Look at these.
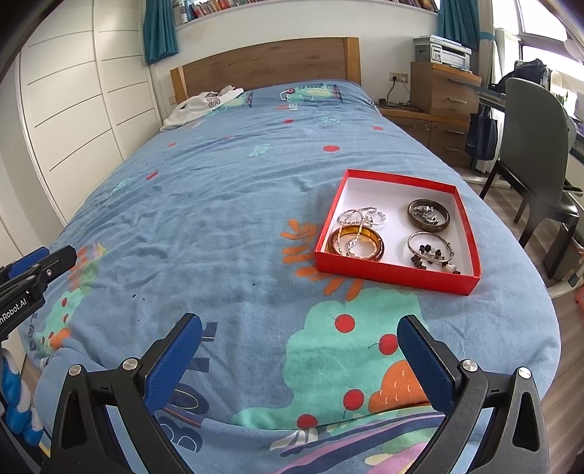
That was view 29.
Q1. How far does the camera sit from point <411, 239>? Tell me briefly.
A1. 29.6cm, roughly.

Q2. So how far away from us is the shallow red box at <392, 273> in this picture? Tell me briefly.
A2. It's roughly 23.6cm from the lens.

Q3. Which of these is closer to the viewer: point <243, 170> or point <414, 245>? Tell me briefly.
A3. Should be point <414, 245>.

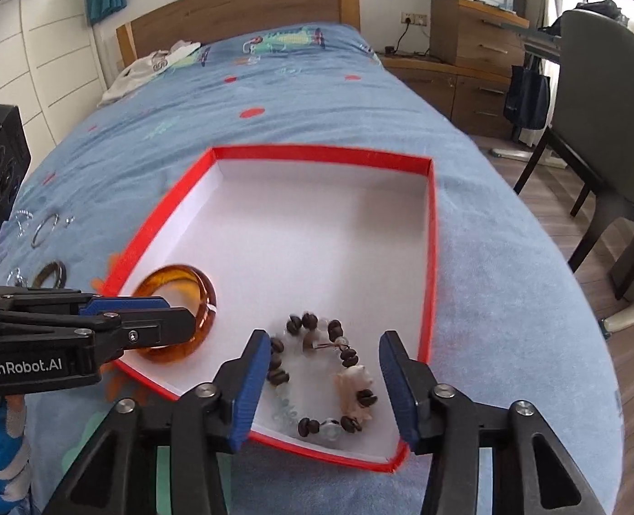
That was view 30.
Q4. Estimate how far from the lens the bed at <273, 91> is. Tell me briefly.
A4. Depth: 51.1cm.

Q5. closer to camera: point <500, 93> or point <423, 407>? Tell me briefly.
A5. Point <423, 407> is closer to the camera.

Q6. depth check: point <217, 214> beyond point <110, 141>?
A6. no

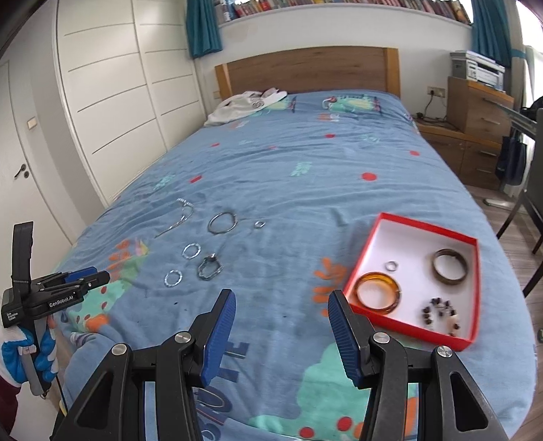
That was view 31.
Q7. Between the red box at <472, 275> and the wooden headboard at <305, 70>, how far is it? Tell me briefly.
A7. Close to 181.1cm.

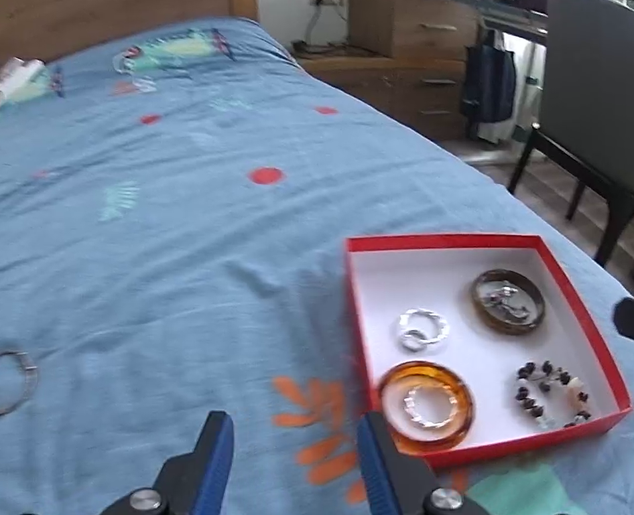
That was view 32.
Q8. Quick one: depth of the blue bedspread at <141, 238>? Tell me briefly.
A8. Estimated at 43.0cm.

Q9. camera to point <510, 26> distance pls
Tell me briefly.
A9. It's about 117.7cm away.

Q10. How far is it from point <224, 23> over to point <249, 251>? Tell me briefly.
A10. 126.1cm

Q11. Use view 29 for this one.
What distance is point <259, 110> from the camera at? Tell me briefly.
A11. That's 112.8cm.

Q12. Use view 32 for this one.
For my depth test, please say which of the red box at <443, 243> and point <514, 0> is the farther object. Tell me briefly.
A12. The farther one is point <514, 0>.

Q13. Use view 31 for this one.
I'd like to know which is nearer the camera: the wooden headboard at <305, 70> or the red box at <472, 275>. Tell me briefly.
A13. The red box is the nearer one.

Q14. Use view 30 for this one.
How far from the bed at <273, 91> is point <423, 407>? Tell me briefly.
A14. Around 60.4cm.

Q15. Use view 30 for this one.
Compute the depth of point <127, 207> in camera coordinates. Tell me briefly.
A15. Approximately 26.8cm.

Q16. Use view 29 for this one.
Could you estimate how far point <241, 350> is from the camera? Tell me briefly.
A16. I'd estimate 21.5cm.

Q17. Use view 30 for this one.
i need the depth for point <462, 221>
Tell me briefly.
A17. Roughly 20.6cm from the viewpoint.

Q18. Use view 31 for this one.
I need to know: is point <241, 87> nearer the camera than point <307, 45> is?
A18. no

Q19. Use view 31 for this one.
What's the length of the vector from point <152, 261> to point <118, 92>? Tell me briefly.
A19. It comes to 136.7cm.

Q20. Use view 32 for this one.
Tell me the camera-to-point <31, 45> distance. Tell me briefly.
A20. I'd say 121.3cm.

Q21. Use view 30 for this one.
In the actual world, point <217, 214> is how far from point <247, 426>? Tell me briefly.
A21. Looks like 20.0cm.

